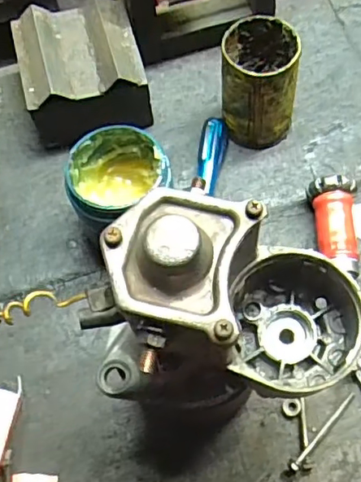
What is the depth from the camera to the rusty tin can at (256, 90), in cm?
56.4
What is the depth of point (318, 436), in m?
0.463
